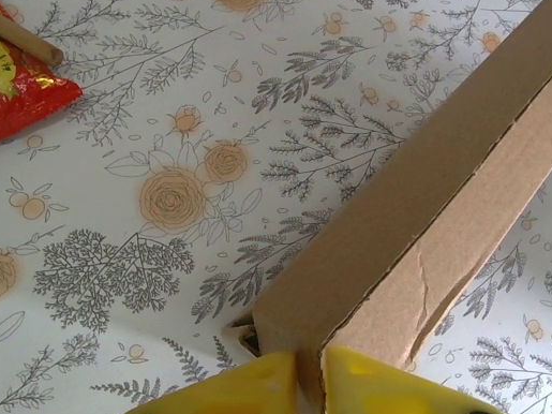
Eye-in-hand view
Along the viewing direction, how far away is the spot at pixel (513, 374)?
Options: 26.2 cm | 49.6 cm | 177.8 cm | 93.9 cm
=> 26.2 cm
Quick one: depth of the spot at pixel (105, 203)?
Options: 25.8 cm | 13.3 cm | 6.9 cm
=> 25.8 cm
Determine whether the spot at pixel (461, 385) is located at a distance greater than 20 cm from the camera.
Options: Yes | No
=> Yes
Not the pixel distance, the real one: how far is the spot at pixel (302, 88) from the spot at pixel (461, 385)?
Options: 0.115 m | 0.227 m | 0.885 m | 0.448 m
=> 0.227 m
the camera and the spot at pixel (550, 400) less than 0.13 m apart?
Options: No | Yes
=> No
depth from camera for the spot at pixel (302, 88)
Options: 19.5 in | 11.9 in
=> 11.9 in
